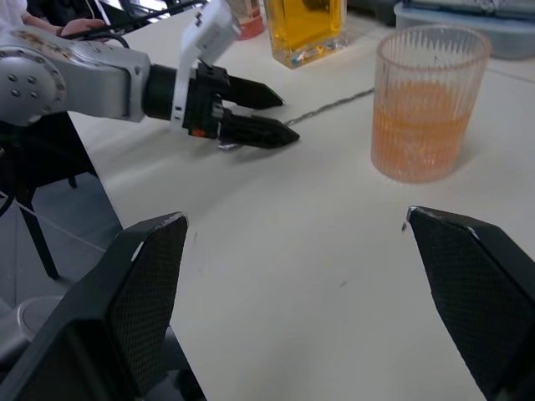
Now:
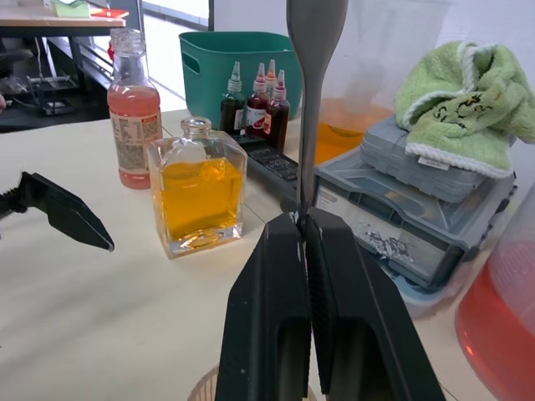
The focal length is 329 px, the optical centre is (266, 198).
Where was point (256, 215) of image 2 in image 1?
[353, 32]
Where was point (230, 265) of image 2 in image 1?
[343, 64]
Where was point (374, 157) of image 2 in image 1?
out of view
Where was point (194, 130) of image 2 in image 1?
out of view
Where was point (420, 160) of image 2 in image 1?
out of view
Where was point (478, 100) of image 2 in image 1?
out of view
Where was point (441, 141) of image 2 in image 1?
out of view
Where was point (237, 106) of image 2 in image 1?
out of view
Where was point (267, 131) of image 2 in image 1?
out of view
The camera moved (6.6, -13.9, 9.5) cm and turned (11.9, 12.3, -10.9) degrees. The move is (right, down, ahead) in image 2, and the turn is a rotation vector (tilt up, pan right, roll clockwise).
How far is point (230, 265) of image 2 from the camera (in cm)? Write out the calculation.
In image 1: (343, 64)
Lens distortion: small
With the camera's turn undone = (343, 64) rotated by (-11.9, -12.3, 10.9) degrees = (285, 150)
Parallax in y = 150 − 265 = -115 px
Pixels from centre = 150 − 198 = -48 px
Depth = (focal length × move down − pixels from centre × move ahead) / parallax = (329 × (-13.9) − (-48) × 9.5) / (-115) = (-4573.1 − (-456)) / (-115) = -4117.1 / (-115) = 35.8 cm
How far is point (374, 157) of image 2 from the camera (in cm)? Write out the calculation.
In image 1: out of view, so can't triangulate
Depth by eye ≈ 35.4 cm
